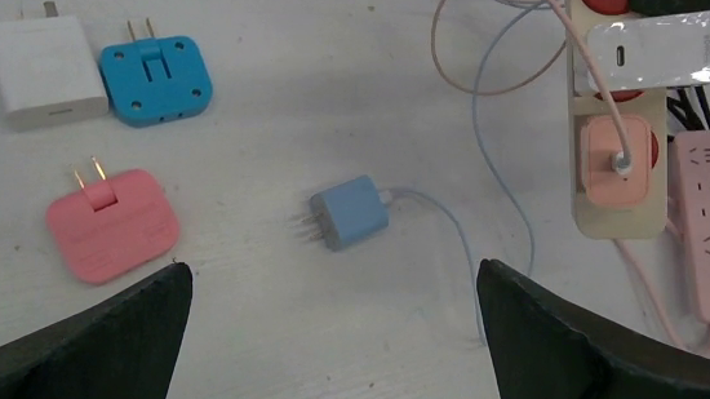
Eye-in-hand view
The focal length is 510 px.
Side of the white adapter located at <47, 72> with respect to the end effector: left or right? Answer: Hmm, left.
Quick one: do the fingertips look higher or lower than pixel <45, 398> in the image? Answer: The fingertips are higher in the image.
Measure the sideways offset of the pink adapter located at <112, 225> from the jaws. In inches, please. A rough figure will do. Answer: That's 6 inches to the left.
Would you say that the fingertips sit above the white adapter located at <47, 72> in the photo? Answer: No.
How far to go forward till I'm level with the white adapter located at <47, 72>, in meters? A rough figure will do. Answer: 0.16 meters or so.
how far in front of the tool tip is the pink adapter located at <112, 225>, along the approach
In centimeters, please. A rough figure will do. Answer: 10 centimeters in the pointing direction.
